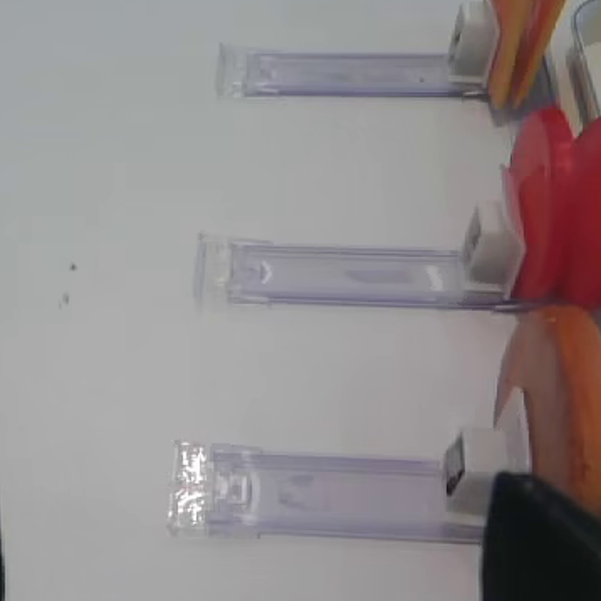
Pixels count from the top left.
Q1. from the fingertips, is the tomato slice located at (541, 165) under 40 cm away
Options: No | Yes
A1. Yes

